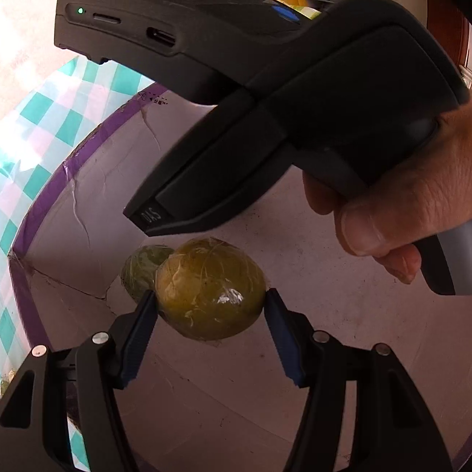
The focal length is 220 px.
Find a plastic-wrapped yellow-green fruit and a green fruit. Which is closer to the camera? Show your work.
Plastic-wrapped yellow-green fruit: at (209, 287), depth: about 10.1 cm
Green fruit: at (139, 269), depth: about 16.9 cm
Depths: 10.1 < 16.9
Closer: plastic-wrapped yellow-green fruit
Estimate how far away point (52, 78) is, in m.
0.264
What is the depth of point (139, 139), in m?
0.170
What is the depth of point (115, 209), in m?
0.180
